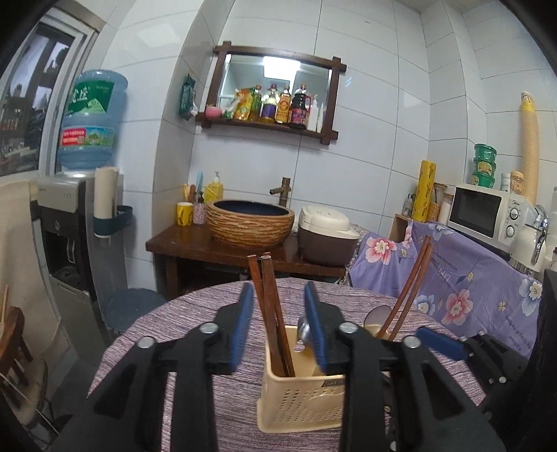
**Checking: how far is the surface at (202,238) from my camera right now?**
85.7 centimeters

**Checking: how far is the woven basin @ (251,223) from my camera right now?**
75.2 centimeters

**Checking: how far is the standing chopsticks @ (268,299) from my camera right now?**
17.7 centimeters

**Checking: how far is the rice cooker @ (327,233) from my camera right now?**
71.8 centimeters

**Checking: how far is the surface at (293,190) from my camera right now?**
116.2 centimeters

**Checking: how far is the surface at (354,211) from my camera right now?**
121.6 centimeters

